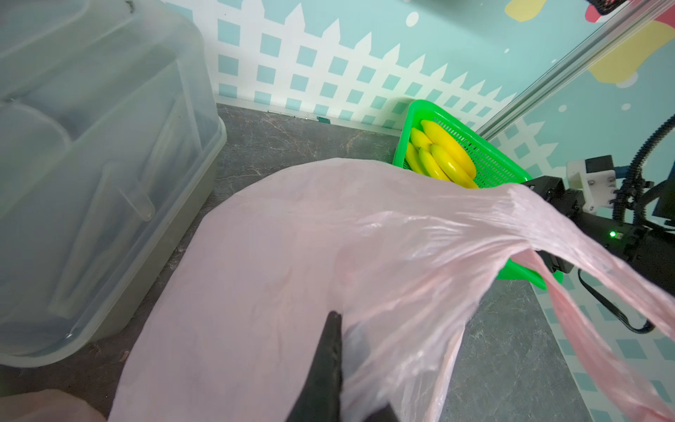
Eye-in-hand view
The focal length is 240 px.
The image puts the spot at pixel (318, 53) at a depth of 409 mm.
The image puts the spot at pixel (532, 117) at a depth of 601 mm.
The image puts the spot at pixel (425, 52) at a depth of 448 mm.
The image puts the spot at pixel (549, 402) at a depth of 422 mm.
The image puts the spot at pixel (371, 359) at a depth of 77 mm.
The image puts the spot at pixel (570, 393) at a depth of 451 mm.
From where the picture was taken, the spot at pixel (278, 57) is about 400 mm away.
